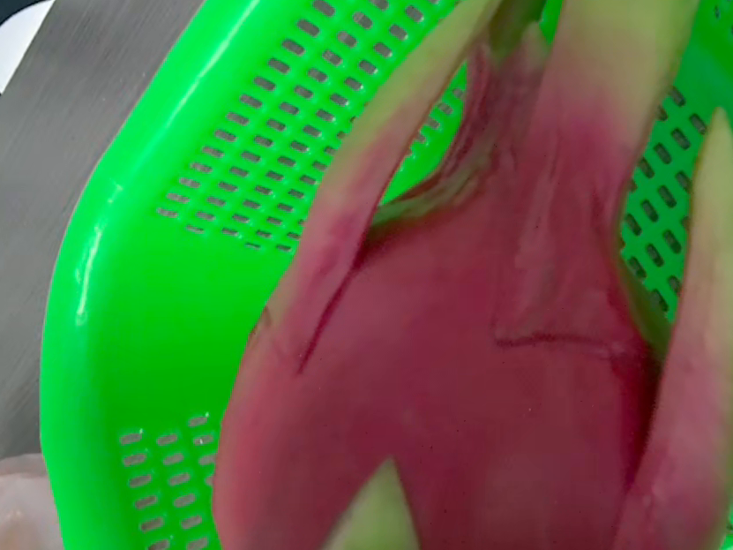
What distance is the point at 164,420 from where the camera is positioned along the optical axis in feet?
0.756

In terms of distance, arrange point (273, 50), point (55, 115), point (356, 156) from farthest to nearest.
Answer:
point (55, 115), point (273, 50), point (356, 156)

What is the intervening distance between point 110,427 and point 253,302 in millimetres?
66

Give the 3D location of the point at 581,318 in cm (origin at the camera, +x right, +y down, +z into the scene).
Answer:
(2.8, 0.5, 7.3)

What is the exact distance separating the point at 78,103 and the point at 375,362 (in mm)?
424

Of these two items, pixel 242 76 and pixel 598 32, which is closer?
pixel 598 32

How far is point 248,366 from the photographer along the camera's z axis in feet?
0.296

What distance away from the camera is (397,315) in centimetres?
7.8

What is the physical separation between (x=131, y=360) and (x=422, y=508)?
0.183 m

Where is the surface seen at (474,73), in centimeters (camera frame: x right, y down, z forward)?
(1.7, -3.0, 9.2)

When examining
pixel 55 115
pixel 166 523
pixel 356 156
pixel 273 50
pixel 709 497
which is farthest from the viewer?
pixel 55 115

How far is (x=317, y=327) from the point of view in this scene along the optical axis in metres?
0.083

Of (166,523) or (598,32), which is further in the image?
(166,523)

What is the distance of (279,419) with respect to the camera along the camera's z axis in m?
0.082

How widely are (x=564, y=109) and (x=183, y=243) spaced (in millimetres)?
176

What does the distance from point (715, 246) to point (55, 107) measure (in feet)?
1.564

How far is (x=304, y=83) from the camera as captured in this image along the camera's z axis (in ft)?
0.625

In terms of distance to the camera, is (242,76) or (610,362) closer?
(610,362)

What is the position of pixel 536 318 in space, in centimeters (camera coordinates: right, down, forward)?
(2.2, 0.5, 7.4)

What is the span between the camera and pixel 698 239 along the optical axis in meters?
0.072

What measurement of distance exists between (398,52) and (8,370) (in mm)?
410

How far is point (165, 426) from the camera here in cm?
22.9

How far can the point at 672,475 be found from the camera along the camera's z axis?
0.223 ft
